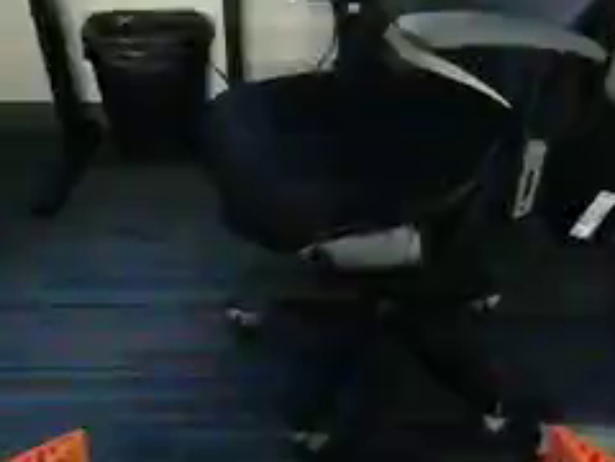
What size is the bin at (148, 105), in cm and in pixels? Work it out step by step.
True size ~ 43.6 cm
Edges: (148, 11), (148, 157)
Size in pixels = 157 - 11 = 146 px
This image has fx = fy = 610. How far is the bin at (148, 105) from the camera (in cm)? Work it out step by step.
Distance from the camera = focal length * true size / size in pixels = 610 * 43.6 / 146 = 182.2 cm
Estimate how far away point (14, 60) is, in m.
2.039
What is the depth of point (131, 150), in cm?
200.6
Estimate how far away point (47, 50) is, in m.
1.813
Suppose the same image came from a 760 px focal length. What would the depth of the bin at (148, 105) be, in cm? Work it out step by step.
Distance from the camera = focal length * true size / size in pixels = 760 * 43.6 / 146 = 227.0 cm
